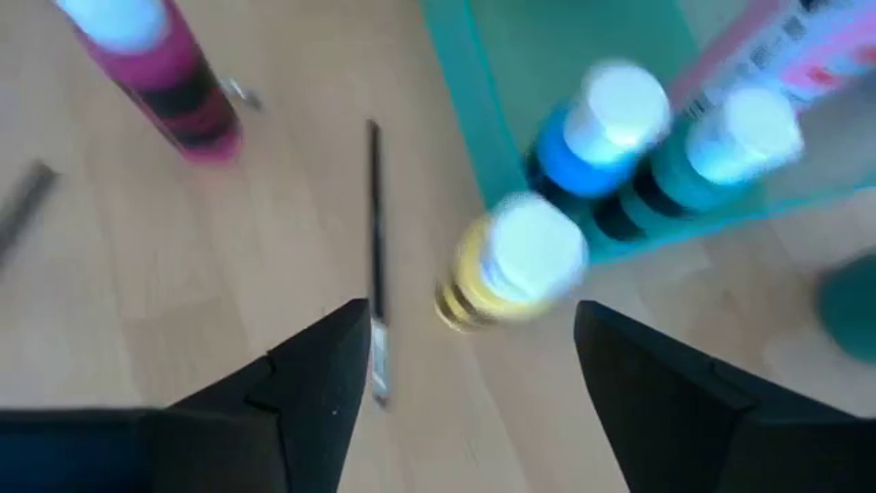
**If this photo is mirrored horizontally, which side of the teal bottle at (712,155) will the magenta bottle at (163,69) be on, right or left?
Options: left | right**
right

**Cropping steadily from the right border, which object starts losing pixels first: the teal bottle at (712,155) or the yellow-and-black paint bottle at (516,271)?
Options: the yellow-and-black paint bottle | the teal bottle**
the teal bottle

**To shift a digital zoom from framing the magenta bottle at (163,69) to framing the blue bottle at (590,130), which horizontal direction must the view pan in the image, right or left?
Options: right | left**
right

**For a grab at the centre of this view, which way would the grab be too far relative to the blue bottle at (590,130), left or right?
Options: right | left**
left

